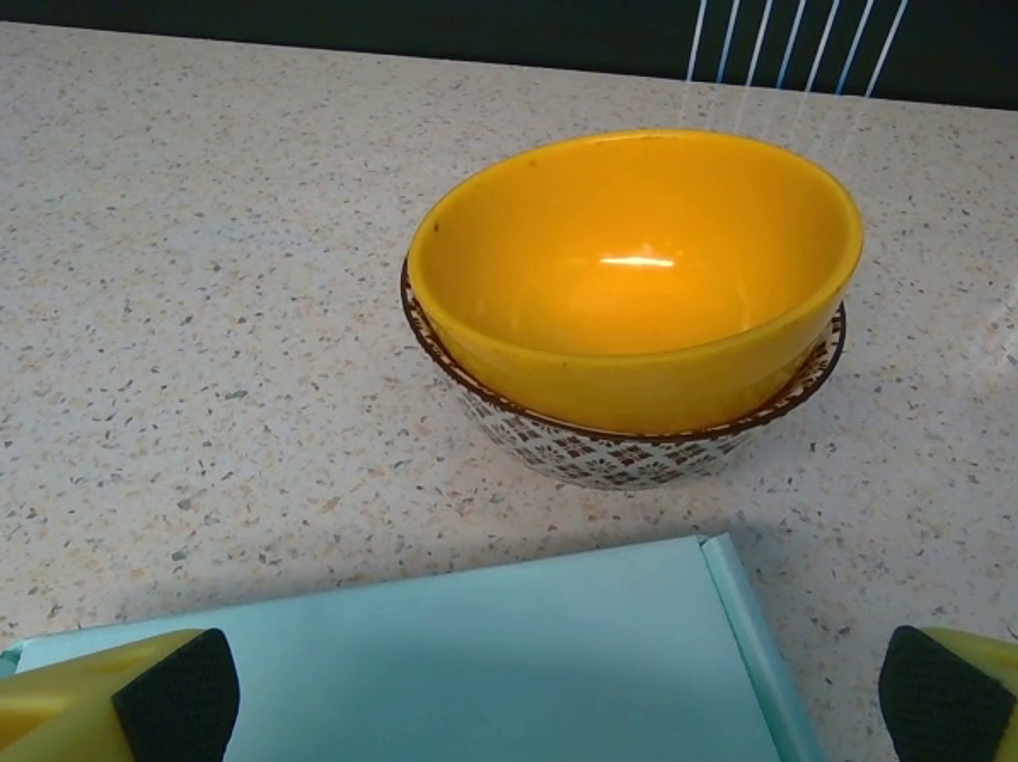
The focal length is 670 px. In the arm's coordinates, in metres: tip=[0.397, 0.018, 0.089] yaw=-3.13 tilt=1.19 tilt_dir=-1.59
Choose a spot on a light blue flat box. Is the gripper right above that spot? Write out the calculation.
Light blue flat box: pixel (461, 699)
Spot straight below the gripper: (545, 744)
Offset right in the picture ≈ -0.016 m
Offset up in the picture ≈ 0.008 m
Picture right, in the arm's axes = (cos(yaw), sin(yaw)) = (cos(-3.13), sin(-3.13)) = (-1.000, -0.012)
Picture up, in the arm's axes = (-sin(yaw), cos(yaw)) = (0.012, -1.000)
Move = offset right * picture right + offset up * picture up = -0.016 * (-1.000, -0.012) + 0.008 * (0.012, -1.000) = (0.016, -0.008) m
New position = tip + move = (0.397, 0.018) + (0.016, -0.008) = (0.413, 0.010) m
Length of the move = sqrt(0.016^2 + (-0.008)^2) = 0.018 m
Lined up (within 0.02 m)? 0.018 < 0.02, so yes
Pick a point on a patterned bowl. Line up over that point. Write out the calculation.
Patterned bowl: pixel (631, 447)
Spot straight below the gripper: (545, 744)
Offset right in the picture ≈ 0.019 m
Offset up in the picture ≈ 0.057 m
Picture right, in the arm's axes = (cos(yaw), sin(yaw)) = (cos(-3.13), sin(-3.13)) = (-1.000, -0.012)
Picture up, in the arm's axes = (-sin(yaw), cos(yaw)) = (0.012, -1.000)
Move = offset right * picture right + offset up * picture up = 0.019 * (-1.000, -0.012) + 0.057 * (0.012, -1.000) = (-0.018, -0.057) m
New position = tip + move = (0.397, 0.018) + (-0.018, -0.057) = (0.379, -0.039) m
Length of the move = sqrt((-0.018)^2 + (-0.057)^2) = 0.060 m
Already lined up (within 0.02 m)? 0.060 >= 0.02, so no
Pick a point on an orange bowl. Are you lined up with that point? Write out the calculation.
Orange bowl: pixel (640, 273)
Spot straight below the gripper: (545, 744)
Offset right in the picture ≈ 0.030 m
Offset up in the picture ≈ 0.136 m
Picture right, in the arm's axes = (cos(yaw), sin(yaw)) = (cos(-3.13), sin(-3.13)) = (-1.000, -0.012)
Picture up, in the arm's axes = (-sin(yaw), cos(yaw)) = (0.012, -1.000)
Move = offset right * picture right + offset up * picture up = 0.030 * (-1.000, -0.012) + 0.136 * (0.012, -1.000) = (-0.028, -0.136) m
New position = tip + move = (0.397, 0.018) + (-0.028, -0.136) = (0.369, -0.118) m
Length of the move = sqrt((-0.028)^2 + (-0.136)^2) = 0.139 m
Lined up (within 0.02 m)? 0.139 >= 0.02, so no
